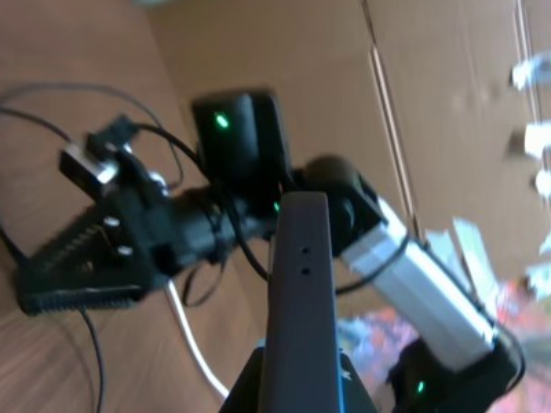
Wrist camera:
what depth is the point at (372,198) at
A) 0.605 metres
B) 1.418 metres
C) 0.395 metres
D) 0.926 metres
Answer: C
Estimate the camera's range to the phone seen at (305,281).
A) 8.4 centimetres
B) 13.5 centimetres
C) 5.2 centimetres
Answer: A
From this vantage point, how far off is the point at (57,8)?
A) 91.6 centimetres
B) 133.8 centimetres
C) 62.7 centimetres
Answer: C
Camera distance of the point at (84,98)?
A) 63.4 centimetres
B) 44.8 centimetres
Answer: A
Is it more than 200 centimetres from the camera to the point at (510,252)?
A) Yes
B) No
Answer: B
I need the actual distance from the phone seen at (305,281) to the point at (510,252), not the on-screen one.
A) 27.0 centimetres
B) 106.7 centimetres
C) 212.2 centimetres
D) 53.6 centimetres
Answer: B
